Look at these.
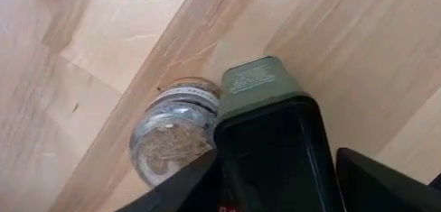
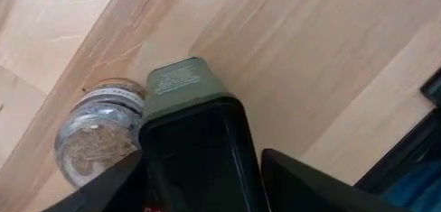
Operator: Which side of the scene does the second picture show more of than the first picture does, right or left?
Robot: Right
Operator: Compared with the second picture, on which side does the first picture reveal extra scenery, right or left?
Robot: Left
